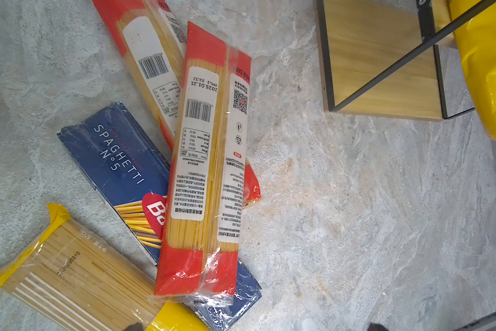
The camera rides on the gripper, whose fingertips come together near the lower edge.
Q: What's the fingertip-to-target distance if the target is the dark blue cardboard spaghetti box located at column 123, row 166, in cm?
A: 23
